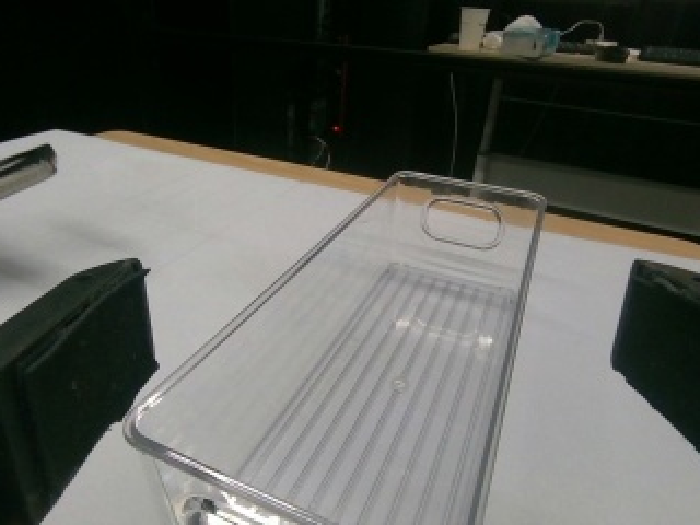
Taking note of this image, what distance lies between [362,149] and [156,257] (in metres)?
1.806

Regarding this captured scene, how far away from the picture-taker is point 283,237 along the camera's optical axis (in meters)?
0.398

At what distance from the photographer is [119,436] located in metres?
0.217

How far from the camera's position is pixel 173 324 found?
0.953 feet

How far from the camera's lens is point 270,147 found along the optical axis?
172.8 cm

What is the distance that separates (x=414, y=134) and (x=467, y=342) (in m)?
1.605

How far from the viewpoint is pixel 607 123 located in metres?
1.586

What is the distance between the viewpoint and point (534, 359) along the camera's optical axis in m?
0.275

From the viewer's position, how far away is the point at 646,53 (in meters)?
1.248

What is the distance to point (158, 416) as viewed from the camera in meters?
0.150

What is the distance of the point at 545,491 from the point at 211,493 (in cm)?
14.3

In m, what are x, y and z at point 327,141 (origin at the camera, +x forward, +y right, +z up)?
(2.191, -0.106, 0.559)

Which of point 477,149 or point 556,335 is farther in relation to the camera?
point 477,149

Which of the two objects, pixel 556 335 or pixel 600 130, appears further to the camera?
pixel 600 130

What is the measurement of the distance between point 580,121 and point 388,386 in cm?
165.8

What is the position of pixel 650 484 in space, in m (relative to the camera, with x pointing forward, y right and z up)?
(0.207, 0.130, -0.096)

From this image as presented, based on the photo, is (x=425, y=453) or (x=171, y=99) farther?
(x=171, y=99)
